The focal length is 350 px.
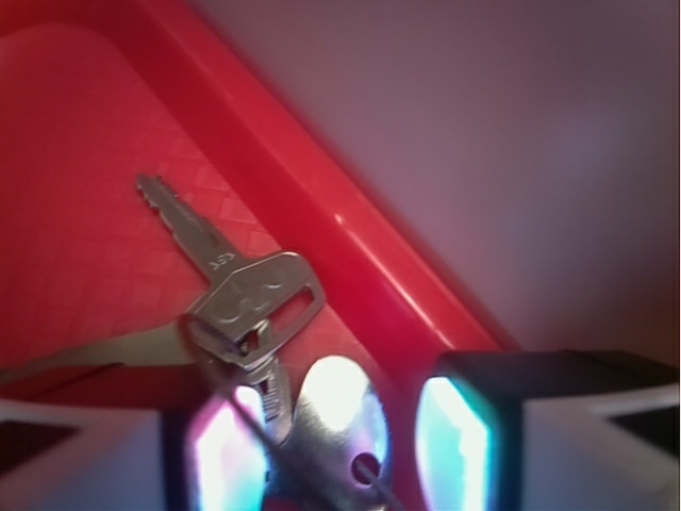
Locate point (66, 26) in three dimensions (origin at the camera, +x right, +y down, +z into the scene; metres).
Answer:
(-0.088, -0.081, 0.108)

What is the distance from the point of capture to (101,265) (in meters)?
0.087

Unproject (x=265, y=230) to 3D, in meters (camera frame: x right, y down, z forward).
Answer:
(-0.016, -0.009, 0.099)

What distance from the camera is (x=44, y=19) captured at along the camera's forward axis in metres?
0.105

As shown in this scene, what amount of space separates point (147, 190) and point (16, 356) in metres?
0.051

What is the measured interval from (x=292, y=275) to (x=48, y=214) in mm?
67

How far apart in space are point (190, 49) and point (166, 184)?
1.55 inches

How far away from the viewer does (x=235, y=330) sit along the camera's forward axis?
3.24 inches

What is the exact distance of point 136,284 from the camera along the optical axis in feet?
0.285

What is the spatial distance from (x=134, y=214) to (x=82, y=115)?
0.038 metres

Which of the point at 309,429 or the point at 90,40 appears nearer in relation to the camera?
the point at 309,429

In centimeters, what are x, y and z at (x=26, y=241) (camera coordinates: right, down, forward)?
(-7.6, -0.5, 8.4)

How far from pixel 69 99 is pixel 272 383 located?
0.341 feet

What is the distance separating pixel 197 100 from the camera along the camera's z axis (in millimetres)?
98

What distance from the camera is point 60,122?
0.319 ft

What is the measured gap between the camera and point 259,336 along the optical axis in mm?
84

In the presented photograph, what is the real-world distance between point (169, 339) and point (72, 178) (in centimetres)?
5.4

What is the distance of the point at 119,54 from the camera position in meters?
0.109

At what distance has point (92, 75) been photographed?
10.5cm
